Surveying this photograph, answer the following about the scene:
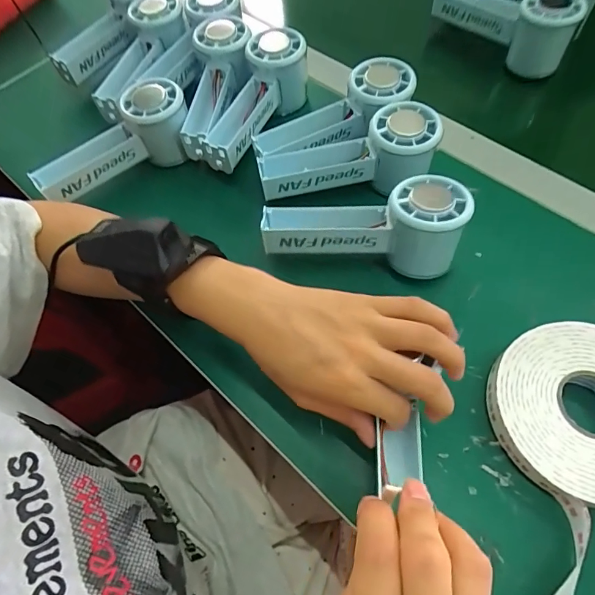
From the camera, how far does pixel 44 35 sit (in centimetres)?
54.4

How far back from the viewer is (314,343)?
0.766ft

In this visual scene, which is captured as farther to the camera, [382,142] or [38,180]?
[38,180]

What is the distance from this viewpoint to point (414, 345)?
0.763 ft

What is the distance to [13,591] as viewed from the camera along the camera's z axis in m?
0.200

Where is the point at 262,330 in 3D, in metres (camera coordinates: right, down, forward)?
(-0.021, 0.020, 0.250)

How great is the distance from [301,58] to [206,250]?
0.241m

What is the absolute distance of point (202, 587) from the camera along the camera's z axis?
36.4cm

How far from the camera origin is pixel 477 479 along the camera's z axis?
268 mm

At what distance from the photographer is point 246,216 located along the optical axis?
15.54 inches

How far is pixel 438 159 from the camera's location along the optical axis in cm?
39.7

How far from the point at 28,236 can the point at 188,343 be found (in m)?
0.135

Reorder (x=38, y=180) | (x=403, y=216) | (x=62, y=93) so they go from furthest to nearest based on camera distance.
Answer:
1. (x=62, y=93)
2. (x=38, y=180)
3. (x=403, y=216)

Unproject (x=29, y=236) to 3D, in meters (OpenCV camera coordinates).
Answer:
(-0.190, -0.043, 0.300)

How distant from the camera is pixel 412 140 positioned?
12.95 inches

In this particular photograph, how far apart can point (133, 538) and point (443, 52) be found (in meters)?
0.595

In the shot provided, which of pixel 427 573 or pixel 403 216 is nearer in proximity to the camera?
pixel 427 573

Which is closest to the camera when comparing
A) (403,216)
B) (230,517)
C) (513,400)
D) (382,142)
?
(513,400)

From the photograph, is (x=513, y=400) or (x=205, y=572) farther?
(x=205, y=572)

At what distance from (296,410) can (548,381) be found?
6.63 inches

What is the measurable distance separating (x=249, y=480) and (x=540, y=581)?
264mm

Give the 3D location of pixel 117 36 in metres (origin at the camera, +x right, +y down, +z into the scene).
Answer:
(-0.201, -0.291, 0.473)

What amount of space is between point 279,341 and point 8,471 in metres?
0.157
